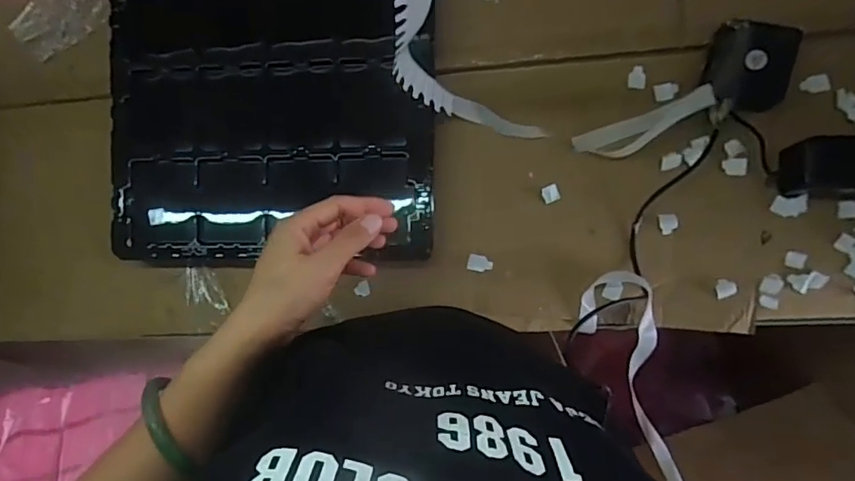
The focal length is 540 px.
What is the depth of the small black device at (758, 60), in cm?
57.3
